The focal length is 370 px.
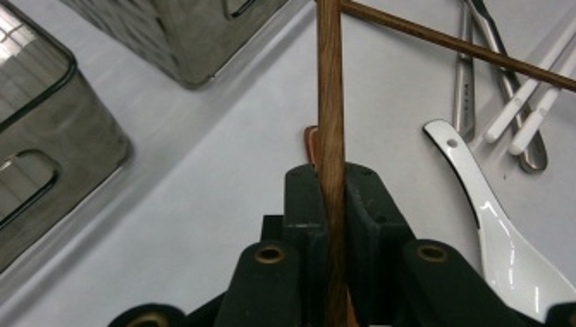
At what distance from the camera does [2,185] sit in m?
0.147

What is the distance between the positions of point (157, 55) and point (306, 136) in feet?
0.313

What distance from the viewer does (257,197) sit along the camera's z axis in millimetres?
204

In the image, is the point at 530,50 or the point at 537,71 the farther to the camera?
the point at 530,50

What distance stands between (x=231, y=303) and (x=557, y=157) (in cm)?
23.8

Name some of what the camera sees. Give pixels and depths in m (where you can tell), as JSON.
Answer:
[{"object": "white ceramic spoon", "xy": [501, 238], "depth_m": 0.190}, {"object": "brown wooden chopstick", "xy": [329, 73]}]

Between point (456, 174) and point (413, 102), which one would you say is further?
point (413, 102)

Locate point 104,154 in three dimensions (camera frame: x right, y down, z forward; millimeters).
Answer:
(-91, -5, 186)

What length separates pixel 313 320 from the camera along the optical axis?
75 millimetres

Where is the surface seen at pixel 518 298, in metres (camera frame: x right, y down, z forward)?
(0.112, 0.066, 0.177)

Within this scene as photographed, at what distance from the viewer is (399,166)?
0.214 meters

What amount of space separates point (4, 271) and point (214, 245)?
0.328 ft

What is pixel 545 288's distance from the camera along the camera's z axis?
17.9 centimetres

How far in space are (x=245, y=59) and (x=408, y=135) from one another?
0.364ft

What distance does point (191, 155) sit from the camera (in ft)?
0.693

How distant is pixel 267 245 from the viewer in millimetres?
74

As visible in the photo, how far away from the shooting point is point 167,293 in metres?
0.184
